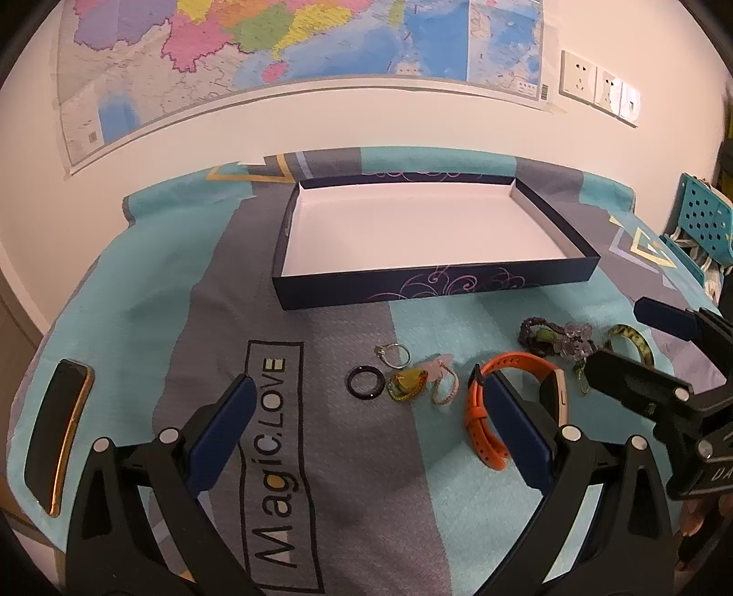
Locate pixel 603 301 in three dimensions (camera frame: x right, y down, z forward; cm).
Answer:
(23.0, 0.6, 20.5)

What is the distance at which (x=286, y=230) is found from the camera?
24.1 centimetres

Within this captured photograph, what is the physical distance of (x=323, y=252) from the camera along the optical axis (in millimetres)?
255

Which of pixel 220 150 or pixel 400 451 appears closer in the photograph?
pixel 400 451

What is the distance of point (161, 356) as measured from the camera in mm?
170

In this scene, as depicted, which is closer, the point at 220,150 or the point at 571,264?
the point at 571,264

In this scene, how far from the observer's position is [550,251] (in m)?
0.260

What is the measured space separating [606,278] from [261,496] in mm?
362

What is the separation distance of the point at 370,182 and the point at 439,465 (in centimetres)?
30.7

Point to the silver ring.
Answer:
(393,355)

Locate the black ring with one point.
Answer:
(364,383)

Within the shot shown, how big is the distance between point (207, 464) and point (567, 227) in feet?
1.154

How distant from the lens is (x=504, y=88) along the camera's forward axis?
31.1cm

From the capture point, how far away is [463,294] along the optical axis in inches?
8.54

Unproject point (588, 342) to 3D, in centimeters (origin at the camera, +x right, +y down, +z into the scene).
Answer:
(16.2, 3.5, 15.9)

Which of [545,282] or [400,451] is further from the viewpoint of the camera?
[545,282]

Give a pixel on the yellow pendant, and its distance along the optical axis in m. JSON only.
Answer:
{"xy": [406, 385], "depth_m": 0.152}

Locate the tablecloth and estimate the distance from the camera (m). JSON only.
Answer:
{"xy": [458, 504], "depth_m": 0.108}

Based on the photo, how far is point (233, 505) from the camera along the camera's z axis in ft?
0.342

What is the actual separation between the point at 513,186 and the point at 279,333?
356 mm

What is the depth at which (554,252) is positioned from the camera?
10.19 inches
